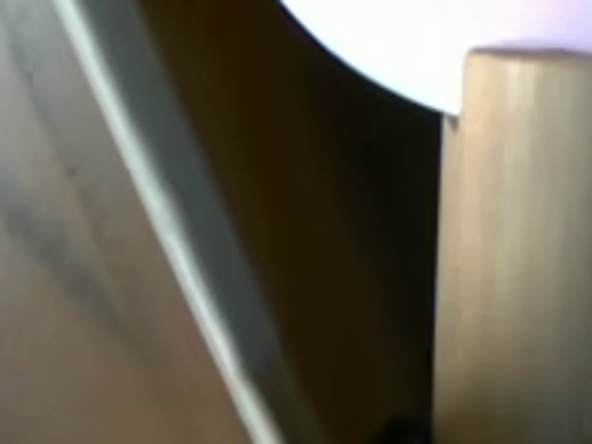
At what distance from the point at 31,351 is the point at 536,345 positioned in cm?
15.2

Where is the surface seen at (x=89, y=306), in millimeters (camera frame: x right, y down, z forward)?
(-39, 16, 212)

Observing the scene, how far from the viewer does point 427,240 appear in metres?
0.195

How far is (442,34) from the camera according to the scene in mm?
84

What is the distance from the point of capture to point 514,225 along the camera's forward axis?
0.274 ft

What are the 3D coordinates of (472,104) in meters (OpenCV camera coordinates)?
(0.015, -0.010, 0.083)

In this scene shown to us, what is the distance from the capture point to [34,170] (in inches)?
7.99

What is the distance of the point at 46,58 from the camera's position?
0.639ft

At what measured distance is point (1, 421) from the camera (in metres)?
0.223

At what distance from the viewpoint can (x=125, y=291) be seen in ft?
0.689

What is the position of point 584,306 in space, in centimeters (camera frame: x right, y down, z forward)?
(2.5, 0.8, 8.4)

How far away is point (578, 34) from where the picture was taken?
0.265ft

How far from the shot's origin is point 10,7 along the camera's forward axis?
192mm
